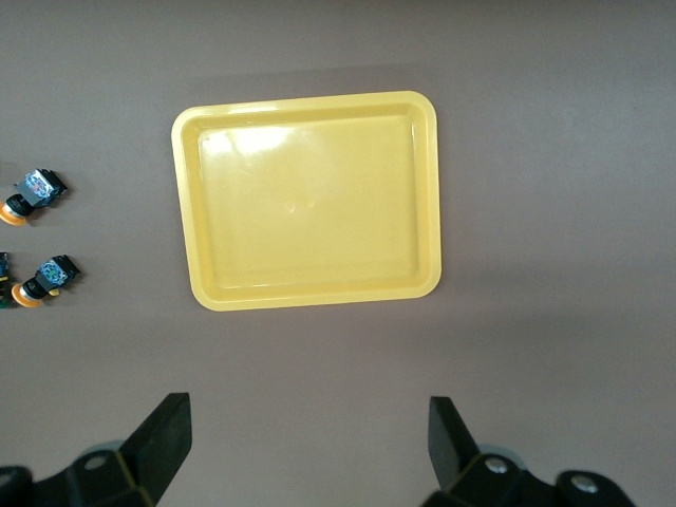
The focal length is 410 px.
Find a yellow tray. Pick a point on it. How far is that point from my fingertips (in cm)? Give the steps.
Where the fingertips would meet: at (313, 404), depth ≈ 16.4 cm
Yellow tray: at (308, 195), depth ≈ 55.2 cm
Forward = object depth - fingertip depth = 55.2 - 16.4 = 38.8 cm
Right of the fingertips ≈ -3.2 cm
Down from the fingertips ≈ -14.0 cm
Total distance = √(forward² + right² + down²) = √(38.8² + (-3.2)² + (-14.0)²) = 41.4 cm
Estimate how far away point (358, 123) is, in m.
0.536
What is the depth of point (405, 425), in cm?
60.8
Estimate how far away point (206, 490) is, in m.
0.628
